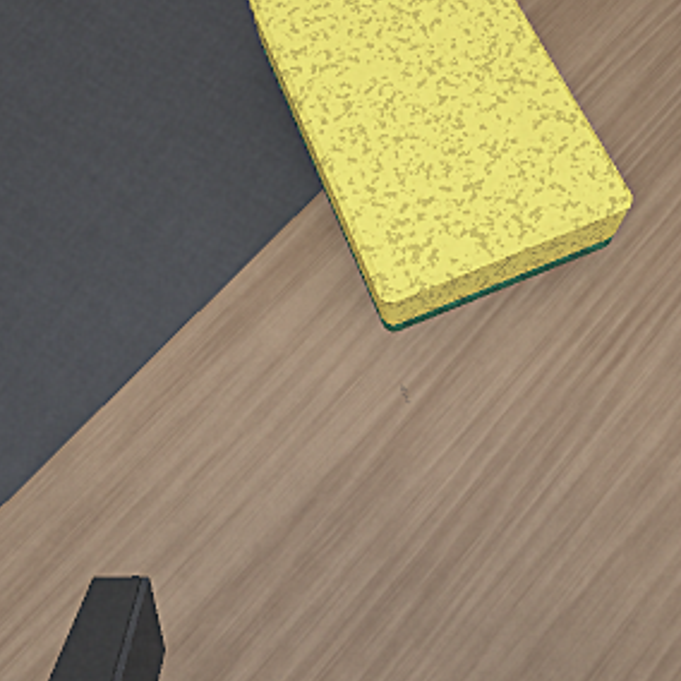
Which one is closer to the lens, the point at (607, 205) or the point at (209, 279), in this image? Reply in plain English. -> The point at (607, 205) is closer.
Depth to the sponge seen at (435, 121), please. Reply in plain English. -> The depth is 220 mm.
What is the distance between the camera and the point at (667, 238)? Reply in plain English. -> Around 233 mm.
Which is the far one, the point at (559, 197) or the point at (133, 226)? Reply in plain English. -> That's the point at (133, 226).
